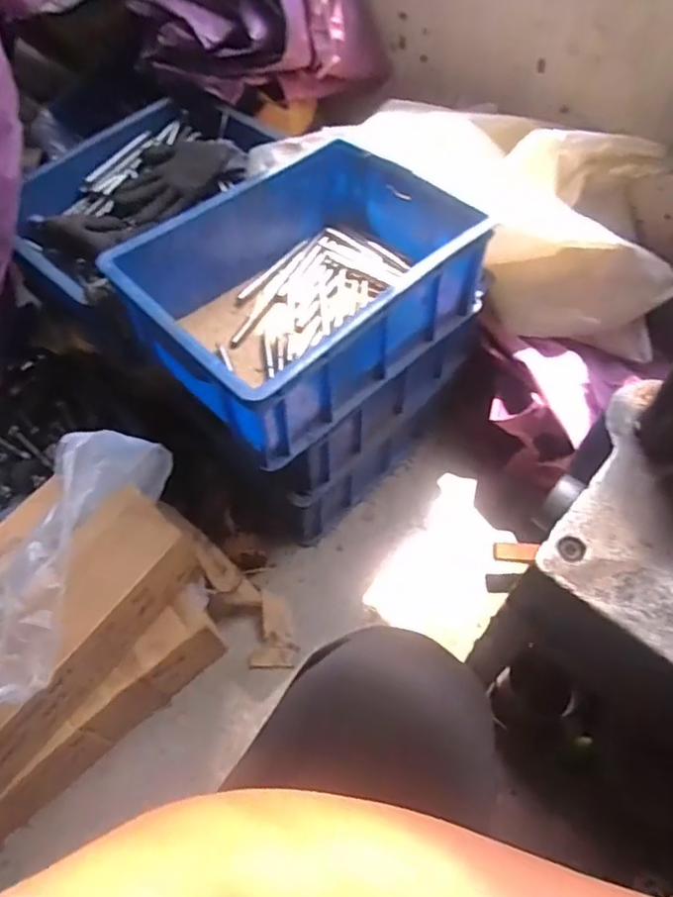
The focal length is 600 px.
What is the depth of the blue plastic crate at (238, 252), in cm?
76.1
